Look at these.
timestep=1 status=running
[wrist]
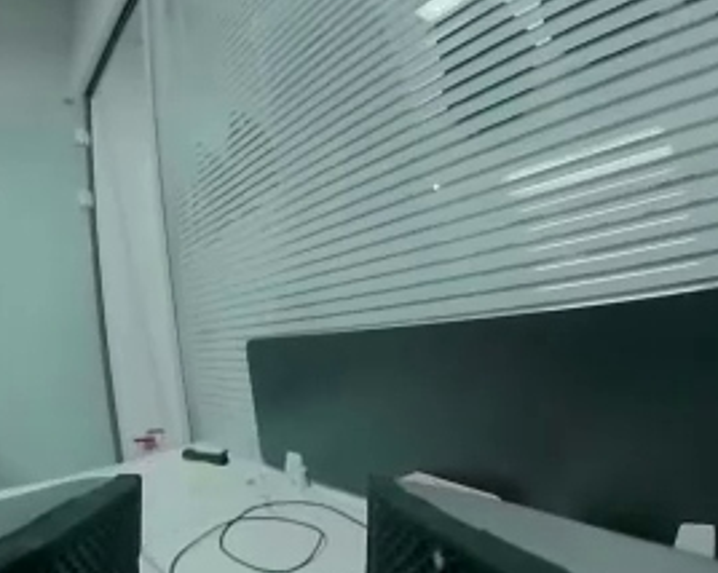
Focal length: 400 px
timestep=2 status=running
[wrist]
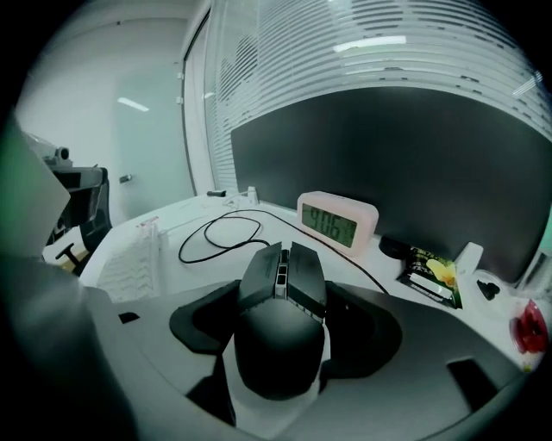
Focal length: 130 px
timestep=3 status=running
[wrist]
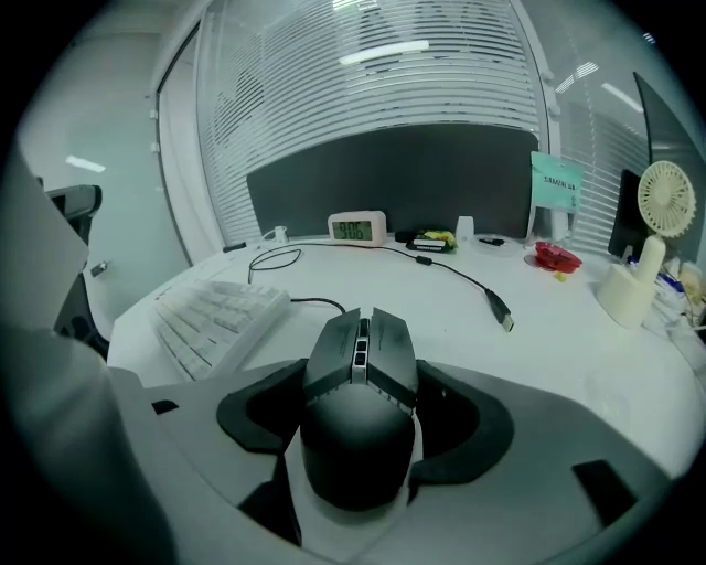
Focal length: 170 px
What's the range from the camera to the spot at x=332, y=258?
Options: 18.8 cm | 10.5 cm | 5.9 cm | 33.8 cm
33.8 cm
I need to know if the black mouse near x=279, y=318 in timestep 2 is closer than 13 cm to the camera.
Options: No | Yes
Yes
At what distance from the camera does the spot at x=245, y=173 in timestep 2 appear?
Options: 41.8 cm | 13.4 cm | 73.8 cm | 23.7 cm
41.8 cm
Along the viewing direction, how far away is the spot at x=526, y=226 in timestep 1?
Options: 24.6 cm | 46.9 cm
46.9 cm
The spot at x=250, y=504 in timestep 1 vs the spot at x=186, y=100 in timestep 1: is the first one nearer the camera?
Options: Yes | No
Yes
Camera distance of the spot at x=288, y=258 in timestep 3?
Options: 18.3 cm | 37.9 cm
37.9 cm
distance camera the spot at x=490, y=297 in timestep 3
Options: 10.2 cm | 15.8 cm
15.8 cm
